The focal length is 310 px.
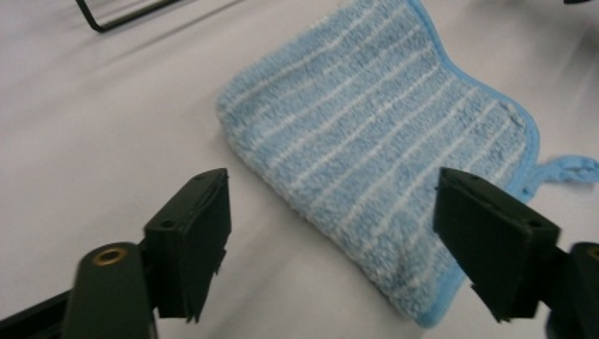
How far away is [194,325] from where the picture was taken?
0.128 metres

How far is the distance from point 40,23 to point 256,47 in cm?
13.5

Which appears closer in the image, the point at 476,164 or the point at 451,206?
the point at 451,206

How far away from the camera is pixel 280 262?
5.74 inches

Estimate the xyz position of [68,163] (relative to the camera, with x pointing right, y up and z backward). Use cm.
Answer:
(-11.6, 0.3, -15.2)

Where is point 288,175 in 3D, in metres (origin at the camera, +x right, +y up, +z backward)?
(-0.006, -0.003, -0.157)

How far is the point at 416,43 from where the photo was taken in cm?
19.9

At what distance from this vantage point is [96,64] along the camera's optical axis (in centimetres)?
18.4

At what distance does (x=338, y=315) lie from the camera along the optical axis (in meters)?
0.138

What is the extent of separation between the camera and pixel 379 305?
0.143m

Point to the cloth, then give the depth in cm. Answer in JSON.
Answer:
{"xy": [382, 141], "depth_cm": 17.6}

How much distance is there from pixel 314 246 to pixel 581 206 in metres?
0.172

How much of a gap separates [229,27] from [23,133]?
0.450 feet

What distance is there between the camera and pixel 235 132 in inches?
6.34

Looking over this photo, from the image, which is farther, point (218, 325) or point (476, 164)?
point (476, 164)

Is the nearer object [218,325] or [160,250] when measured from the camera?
[160,250]

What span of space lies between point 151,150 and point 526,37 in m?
0.314

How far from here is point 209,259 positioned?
0.258 feet
